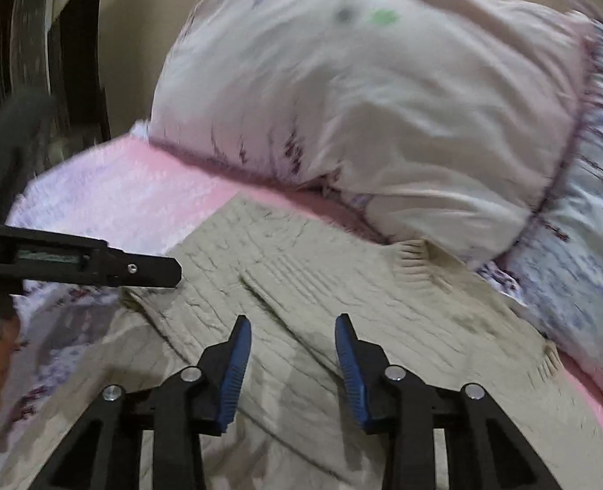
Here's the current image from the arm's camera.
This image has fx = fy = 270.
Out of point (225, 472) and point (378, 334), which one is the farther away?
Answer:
Point (378, 334)
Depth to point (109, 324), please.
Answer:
Approx. 14.5 centimeters
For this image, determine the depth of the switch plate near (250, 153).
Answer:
Can't see any switch plate
